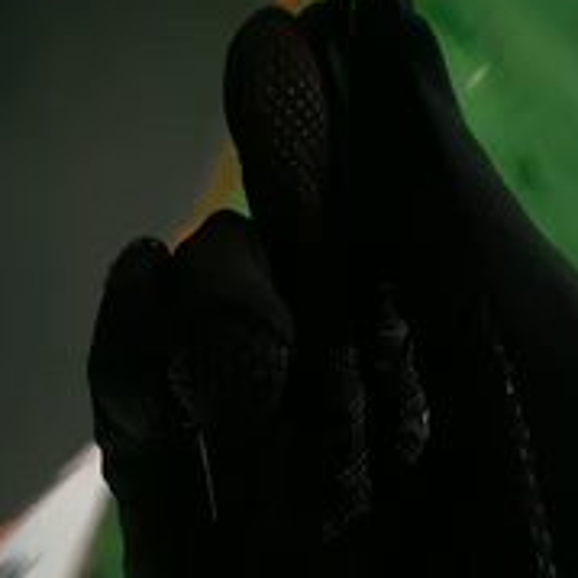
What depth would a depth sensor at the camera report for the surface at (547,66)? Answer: Approximately 1.163 meters
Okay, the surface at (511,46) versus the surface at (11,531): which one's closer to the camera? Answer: The surface at (11,531)
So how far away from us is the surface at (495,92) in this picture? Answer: Approximately 1.189 meters
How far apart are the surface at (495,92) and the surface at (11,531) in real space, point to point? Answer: Approximately 1.365 meters
